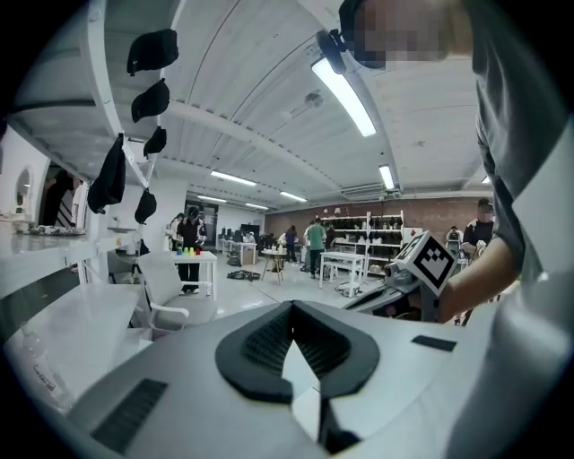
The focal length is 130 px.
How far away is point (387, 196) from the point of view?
3.597 meters

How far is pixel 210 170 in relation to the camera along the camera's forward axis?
3.307m

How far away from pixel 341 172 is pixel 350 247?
2.315 m

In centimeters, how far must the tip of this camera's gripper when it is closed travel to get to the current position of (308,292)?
271.5

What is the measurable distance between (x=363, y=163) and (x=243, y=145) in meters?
2.682

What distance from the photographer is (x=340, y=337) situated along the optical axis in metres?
0.057

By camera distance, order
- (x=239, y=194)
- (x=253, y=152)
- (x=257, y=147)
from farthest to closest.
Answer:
(x=239, y=194)
(x=253, y=152)
(x=257, y=147)

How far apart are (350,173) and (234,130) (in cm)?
291.2

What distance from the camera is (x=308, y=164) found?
9.985ft

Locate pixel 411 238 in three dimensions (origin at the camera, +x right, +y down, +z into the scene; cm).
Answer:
(321.0, 17.0, 286.9)

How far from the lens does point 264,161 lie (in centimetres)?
303.6

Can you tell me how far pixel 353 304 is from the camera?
0.204 meters

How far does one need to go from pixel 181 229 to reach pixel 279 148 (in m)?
2.297

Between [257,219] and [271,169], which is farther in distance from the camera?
[257,219]

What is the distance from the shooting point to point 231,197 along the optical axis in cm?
461.4

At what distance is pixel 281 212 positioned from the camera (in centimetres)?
490.2

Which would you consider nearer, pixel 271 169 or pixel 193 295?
pixel 193 295

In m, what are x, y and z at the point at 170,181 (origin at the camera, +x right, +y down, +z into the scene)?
(-3.803, -1.607, 3.364)

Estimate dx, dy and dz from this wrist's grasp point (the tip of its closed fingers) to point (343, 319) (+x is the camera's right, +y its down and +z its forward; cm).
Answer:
(2.2, -0.3, -4.3)

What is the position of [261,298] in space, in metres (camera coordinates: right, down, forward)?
(-0.483, 1.155, 2.149)

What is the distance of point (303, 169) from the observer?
298.6 cm

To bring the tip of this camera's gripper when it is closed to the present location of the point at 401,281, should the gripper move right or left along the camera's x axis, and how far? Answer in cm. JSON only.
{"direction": "right", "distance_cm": 15.2}

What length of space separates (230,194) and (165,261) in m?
4.174

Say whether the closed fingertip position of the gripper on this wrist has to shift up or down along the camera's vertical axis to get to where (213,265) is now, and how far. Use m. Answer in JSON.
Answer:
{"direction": "down", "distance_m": 0.400}

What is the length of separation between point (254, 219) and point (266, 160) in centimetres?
231.4

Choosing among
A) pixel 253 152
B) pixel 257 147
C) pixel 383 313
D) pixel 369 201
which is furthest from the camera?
pixel 369 201
